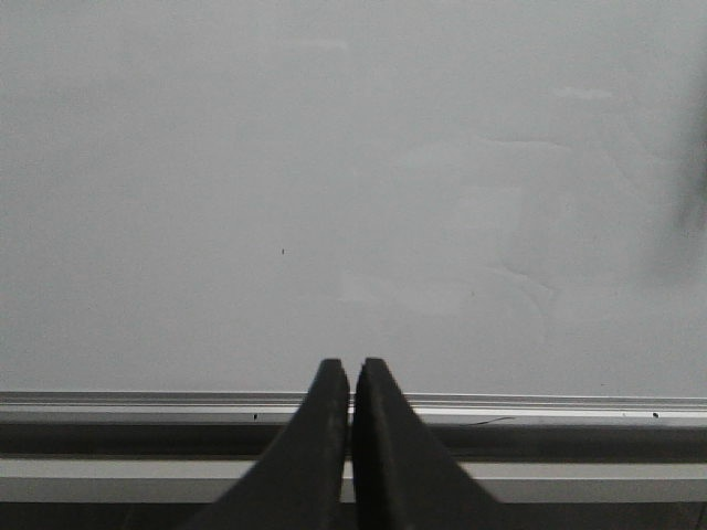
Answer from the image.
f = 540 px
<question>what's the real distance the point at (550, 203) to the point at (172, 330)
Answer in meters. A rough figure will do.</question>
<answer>about 0.20 m</answer>
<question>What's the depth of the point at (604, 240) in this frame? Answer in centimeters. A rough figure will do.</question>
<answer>about 28 cm</answer>
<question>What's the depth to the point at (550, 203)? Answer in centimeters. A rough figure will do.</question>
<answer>about 27 cm</answer>
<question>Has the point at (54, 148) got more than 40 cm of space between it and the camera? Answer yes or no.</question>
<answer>no</answer>
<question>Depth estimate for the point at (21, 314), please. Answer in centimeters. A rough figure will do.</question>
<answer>about 28 cm</answer>
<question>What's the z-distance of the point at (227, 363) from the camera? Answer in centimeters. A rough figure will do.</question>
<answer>about 29 cm</answer>
